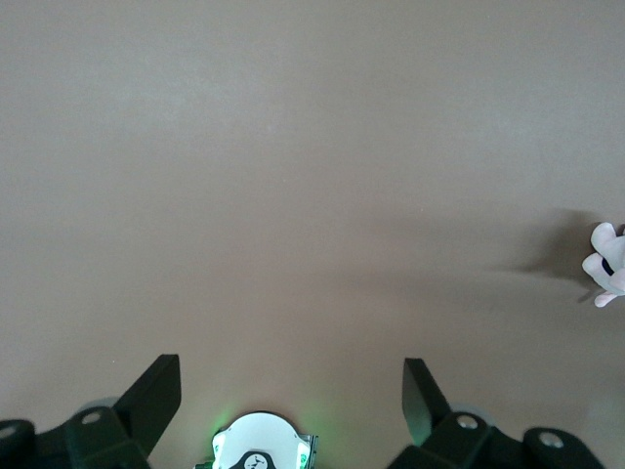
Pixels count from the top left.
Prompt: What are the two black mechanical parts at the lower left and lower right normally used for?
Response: Gripping objects

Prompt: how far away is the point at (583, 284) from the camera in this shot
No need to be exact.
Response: About 644 mm from the camera.

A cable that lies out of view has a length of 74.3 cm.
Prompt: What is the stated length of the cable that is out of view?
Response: 74.3 cm

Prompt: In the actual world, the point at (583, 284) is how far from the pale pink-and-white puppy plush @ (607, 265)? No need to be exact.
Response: They're about 52 mm apart.

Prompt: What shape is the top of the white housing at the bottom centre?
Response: The top of the white housing is rounded, like a dome.

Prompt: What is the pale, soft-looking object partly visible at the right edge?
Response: A plush toy

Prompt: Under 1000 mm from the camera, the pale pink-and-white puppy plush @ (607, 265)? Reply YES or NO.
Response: YES

